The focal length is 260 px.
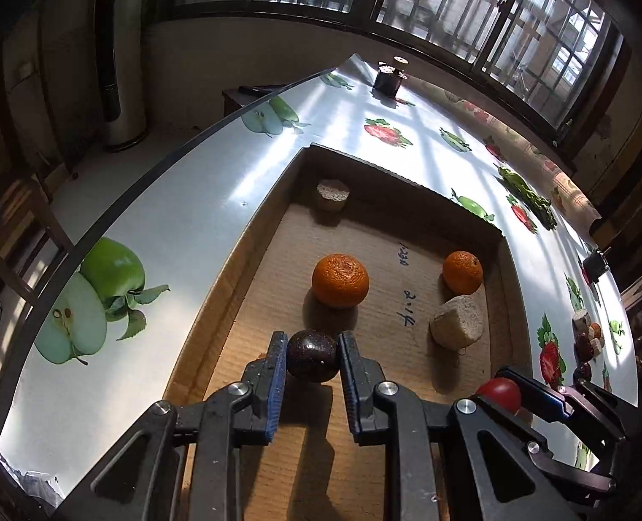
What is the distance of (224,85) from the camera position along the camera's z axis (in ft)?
3.82

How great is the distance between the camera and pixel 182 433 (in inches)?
2.25

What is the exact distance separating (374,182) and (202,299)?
159 millimetres

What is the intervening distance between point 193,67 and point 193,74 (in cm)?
4.9

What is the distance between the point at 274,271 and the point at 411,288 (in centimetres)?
9.8

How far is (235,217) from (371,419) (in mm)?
160

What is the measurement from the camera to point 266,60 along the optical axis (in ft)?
3.33

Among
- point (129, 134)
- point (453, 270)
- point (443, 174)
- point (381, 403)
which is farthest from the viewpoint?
point (129, 134)

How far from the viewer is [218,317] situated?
0.12m

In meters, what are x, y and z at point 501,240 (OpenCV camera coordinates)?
(0.175, -0.022, 0.206)

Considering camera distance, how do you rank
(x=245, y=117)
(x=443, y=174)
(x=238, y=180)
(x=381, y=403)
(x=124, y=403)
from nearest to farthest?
(x=381, y=403), (x=124, y=403), (x=238, y=180), (x=245, y=117), (x=443, y=174)

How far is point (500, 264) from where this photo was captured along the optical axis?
0.20 meters

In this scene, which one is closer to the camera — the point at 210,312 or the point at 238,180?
the point at 210,312

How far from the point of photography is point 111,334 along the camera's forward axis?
11.0 cm

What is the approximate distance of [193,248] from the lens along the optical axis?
159 mm

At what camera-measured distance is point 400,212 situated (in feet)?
0.72

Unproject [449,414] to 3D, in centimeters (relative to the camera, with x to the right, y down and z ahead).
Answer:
(4.1, 4.8, 6.4)

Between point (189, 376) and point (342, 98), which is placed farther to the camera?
point (342, 98)

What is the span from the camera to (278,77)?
108.6 cm

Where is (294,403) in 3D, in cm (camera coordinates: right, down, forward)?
(-1.4, 7.5, 12.0)

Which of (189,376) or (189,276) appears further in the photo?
(189,276)

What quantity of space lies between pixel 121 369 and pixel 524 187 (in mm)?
611

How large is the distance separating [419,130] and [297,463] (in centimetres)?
47.8
